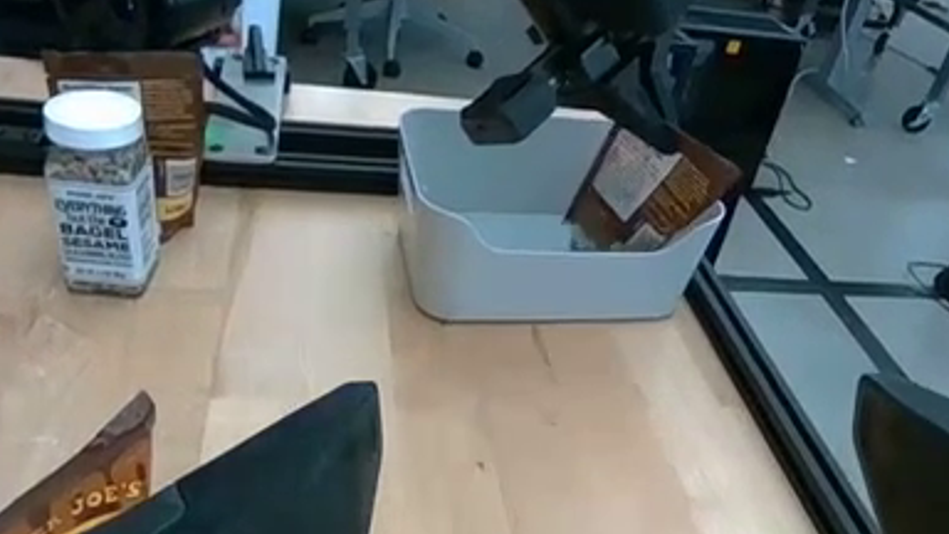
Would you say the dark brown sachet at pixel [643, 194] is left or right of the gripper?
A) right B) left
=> A
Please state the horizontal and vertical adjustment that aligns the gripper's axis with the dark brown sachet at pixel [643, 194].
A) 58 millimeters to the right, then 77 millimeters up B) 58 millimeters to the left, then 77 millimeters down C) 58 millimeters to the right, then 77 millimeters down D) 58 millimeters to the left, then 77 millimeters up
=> C
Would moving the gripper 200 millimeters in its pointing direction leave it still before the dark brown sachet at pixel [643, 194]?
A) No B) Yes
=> B
